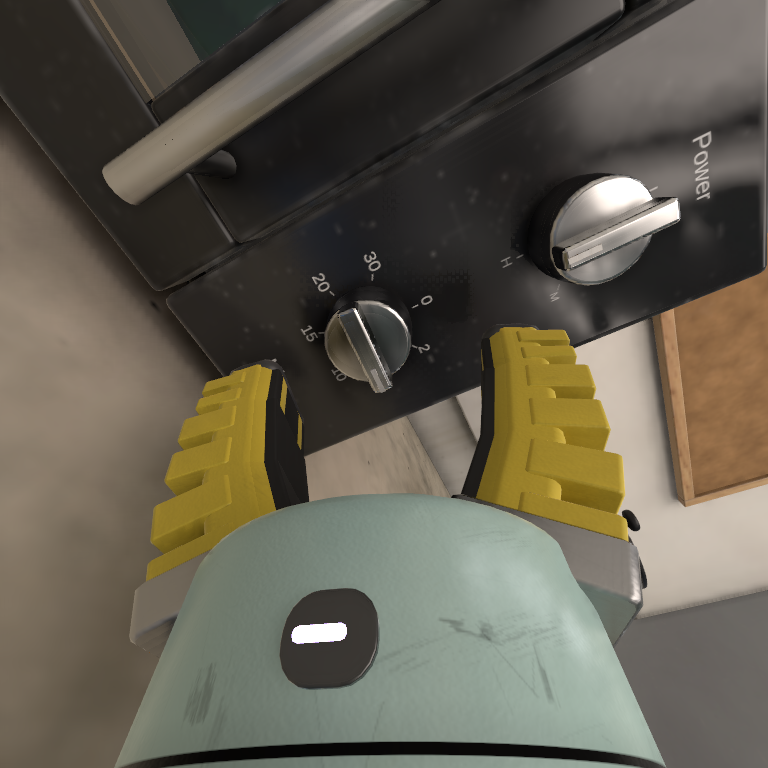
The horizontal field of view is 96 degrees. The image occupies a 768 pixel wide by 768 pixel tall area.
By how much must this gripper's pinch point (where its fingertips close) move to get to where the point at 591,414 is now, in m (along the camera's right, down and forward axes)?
(0.044, 0.003, -0.046)

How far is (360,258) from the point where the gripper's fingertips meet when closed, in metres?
0.068

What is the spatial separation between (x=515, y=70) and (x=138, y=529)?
0.214 metres

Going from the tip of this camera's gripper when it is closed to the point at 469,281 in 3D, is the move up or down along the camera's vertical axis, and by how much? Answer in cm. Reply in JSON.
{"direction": "up", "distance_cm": 5.0}

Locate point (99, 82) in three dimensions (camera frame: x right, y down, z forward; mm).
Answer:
(-103, -109, 124)

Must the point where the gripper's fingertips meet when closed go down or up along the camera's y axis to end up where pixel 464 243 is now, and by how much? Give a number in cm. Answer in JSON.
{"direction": "up", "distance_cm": 6.4}

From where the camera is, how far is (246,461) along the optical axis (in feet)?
0.263

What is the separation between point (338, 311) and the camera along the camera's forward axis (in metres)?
0.134

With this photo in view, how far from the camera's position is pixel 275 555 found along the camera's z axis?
42 mm

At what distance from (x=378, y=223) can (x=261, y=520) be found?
0.131 m

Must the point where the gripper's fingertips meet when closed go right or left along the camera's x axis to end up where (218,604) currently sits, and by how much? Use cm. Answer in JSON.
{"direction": "left", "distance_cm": 2.0}

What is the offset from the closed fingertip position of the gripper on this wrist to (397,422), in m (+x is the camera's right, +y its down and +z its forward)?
(0.022, 0.060, 0.448)

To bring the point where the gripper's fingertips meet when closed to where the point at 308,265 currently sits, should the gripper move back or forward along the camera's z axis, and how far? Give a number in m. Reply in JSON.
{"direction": "forward", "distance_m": 0.035}

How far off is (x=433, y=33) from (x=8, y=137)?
173 millimetres

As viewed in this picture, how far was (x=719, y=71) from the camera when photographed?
0.120 meters

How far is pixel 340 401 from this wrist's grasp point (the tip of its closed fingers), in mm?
71

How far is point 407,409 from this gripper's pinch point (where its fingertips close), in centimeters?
7.1

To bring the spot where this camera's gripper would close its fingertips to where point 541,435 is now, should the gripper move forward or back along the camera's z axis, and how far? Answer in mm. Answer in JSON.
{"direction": "back", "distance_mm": 47}

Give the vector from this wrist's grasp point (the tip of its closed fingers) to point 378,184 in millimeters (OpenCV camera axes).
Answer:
(-3, -84, 20)

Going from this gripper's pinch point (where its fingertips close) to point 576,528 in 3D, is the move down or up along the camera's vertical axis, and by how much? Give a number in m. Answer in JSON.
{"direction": "down", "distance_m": 0.018}
